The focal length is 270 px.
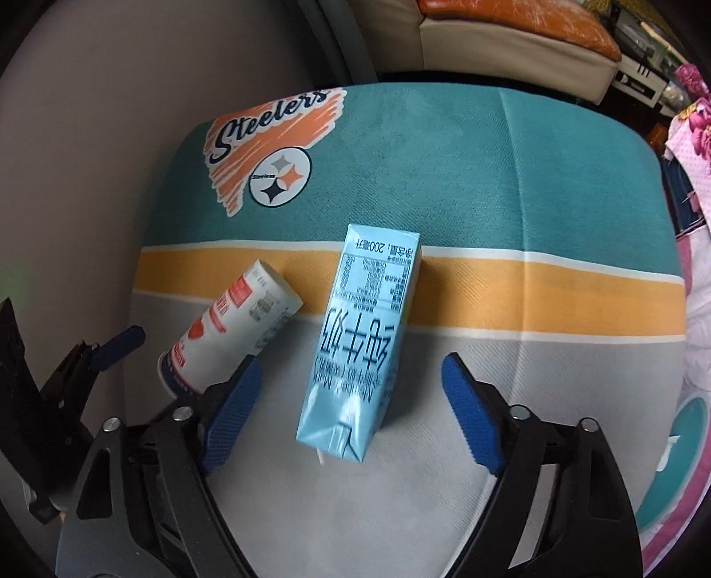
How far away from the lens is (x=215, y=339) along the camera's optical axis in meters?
0.156

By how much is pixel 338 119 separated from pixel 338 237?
4.51 inches

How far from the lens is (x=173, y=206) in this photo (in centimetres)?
25.5

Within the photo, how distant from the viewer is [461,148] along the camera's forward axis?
177 millimetres

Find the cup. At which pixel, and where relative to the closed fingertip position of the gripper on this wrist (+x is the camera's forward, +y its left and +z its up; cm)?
(231,329), offset (2.8, 7.5, 1.0)

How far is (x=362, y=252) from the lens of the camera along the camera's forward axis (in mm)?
133

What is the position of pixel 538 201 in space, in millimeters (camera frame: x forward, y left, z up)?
(155, -134, 61)

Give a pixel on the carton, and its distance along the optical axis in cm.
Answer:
(365, 343), 12.5 cm

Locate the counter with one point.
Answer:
[556,400]

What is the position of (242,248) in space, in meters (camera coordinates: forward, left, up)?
(0.212, 0.090, 0.031)

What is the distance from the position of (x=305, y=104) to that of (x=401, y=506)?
1.137 ft

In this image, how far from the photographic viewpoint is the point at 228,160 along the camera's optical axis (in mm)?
238

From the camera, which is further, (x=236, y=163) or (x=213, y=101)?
(x=213, y=101)

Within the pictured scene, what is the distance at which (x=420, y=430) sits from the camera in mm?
152

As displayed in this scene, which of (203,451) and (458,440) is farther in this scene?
(458,440)

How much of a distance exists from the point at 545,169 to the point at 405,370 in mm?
184

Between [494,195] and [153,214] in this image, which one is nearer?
[494,195]

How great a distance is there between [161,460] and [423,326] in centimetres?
15.3

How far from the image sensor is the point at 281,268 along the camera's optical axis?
0.654ft

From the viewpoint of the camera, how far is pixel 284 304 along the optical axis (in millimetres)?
163
